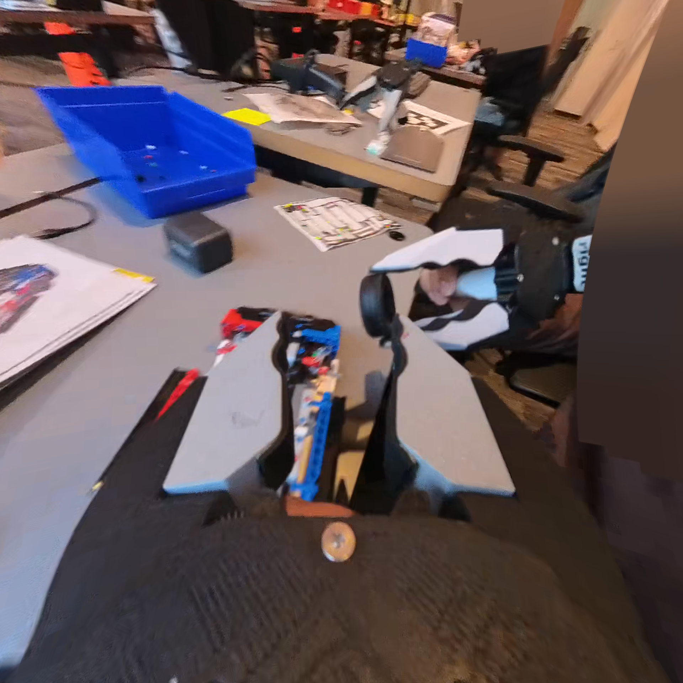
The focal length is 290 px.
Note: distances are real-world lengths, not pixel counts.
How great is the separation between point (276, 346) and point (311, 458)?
0.388 feet

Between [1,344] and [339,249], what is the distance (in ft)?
1.36

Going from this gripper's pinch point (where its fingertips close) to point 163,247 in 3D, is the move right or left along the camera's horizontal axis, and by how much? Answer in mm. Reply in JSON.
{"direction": "left", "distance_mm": 258}

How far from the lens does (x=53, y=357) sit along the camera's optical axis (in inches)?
11.16

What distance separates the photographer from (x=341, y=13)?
3.59m

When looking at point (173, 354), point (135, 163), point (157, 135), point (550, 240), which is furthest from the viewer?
point (157, 135)

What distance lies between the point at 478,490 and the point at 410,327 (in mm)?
68

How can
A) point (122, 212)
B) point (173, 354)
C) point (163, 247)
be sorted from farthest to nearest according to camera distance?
point (122, 212)
point (163, 247)
point (173, 354)

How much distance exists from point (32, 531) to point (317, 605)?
280 mm

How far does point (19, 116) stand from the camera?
6.778 feet

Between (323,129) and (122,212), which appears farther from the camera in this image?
(323,129)

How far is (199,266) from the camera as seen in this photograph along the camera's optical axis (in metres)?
0.38

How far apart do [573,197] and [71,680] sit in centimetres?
115.8

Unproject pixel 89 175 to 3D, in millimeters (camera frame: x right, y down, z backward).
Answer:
(-450, -298, -513)

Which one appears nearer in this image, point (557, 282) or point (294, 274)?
point (557, 282)

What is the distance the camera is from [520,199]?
0.72 metres

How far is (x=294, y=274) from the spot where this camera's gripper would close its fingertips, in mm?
292

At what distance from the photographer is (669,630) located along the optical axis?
162 mm

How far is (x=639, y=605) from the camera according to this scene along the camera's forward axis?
17.8 cm

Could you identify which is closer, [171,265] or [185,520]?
[185,520]

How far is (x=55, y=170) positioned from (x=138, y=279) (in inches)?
13.90

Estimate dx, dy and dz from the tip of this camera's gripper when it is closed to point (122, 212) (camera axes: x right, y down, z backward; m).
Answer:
(-0.348, -0.190, -0.303)

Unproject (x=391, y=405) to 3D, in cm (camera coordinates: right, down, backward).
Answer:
(1.4, 1.8, -8.2)

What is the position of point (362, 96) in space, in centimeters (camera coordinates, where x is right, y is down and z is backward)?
(5.1, -58.6, -68.6)

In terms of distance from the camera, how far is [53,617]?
45mm

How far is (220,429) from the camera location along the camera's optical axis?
7.4 cm

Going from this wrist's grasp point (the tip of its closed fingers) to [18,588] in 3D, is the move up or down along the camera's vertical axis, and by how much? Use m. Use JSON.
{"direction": "down", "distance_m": 0.172}
